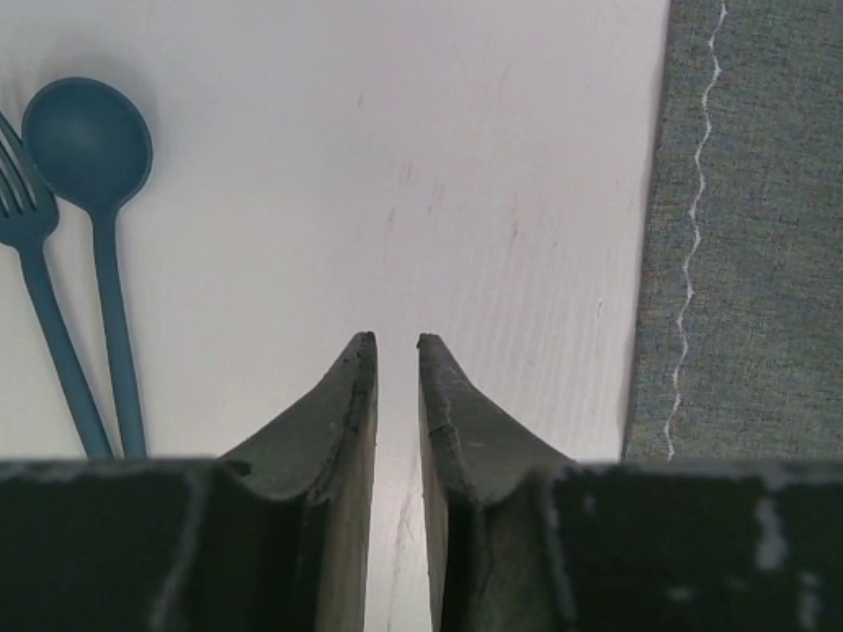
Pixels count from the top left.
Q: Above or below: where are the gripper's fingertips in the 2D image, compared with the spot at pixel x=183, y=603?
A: Above
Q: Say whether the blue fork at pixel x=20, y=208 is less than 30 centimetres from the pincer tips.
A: Yes
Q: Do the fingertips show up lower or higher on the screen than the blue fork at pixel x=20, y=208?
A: Lower
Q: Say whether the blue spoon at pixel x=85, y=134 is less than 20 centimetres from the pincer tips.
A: Yes
